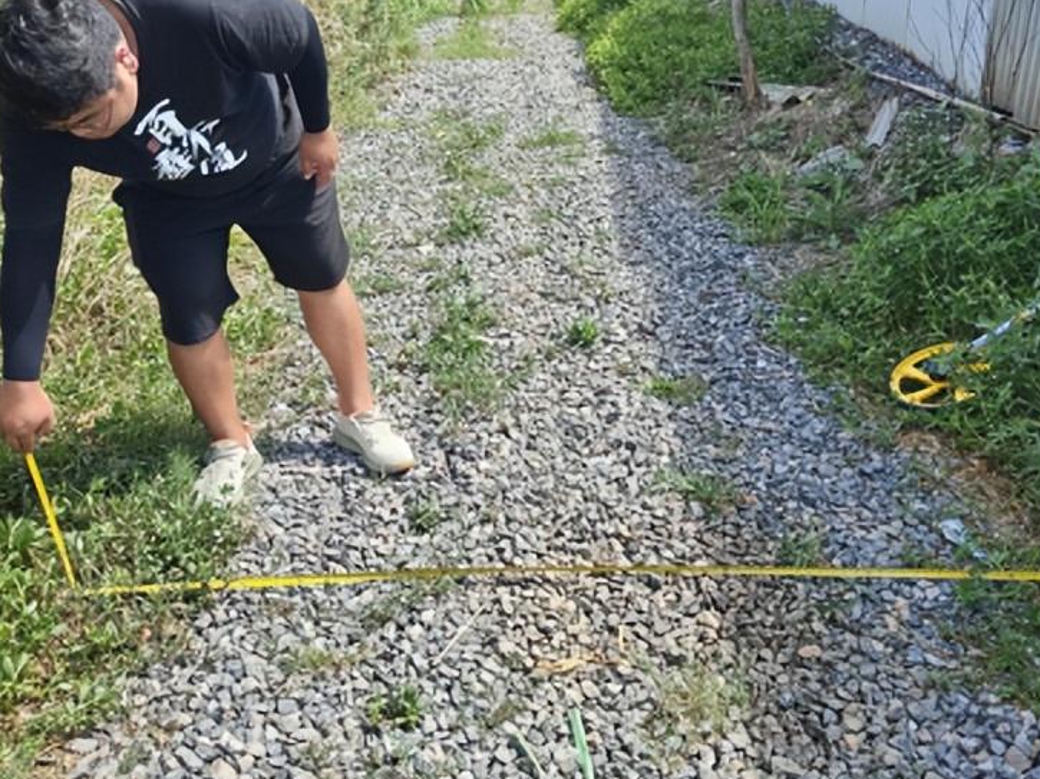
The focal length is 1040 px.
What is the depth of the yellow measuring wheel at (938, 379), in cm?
393.2
